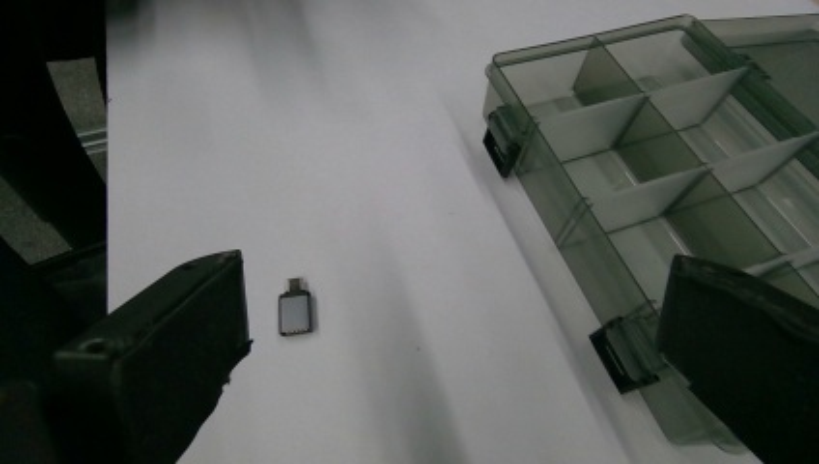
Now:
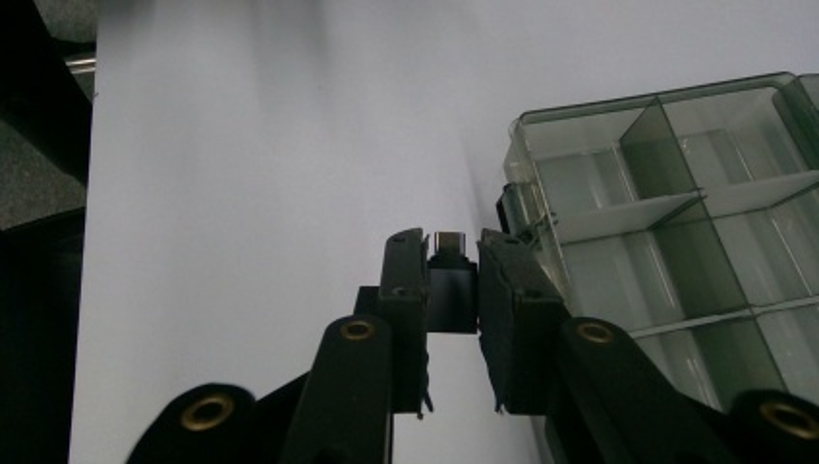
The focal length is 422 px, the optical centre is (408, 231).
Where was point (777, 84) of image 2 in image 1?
[682, 26]
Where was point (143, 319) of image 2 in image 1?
hidden
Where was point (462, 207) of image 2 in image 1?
[454, 151]
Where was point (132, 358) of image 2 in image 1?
hidden
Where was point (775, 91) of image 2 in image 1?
[682, 33]
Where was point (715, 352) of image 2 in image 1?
[689, 224]
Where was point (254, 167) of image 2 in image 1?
[263, 140]
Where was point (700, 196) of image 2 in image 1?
[645, 96]
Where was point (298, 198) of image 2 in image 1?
[307, 159]
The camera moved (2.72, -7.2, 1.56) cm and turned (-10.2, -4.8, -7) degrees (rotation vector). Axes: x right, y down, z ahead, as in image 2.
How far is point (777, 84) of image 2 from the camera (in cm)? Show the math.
In image 1: (682, 26)
Lens distortion: small
With the camera's turn undone = (682, 26) rotated by (10.2, 4.8, 7) degrees = (803, -50)
Shift in y = -50 - 84 = -134 px
Pixels from centre = -50 - 231 = -281 px
Depth = (focal length * move down - pixels from centre * move ahead) / shift = (422 * (-7.2) - (-281) * 1.56) / (-134) = (-3038.4 - (-438.36)) / (-134) = -2600.04 / (-134) = 19.4 cm
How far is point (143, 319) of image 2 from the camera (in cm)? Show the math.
In image 1: hidden, so can't triangulate
Depth by eye ≈ 19.8 cm
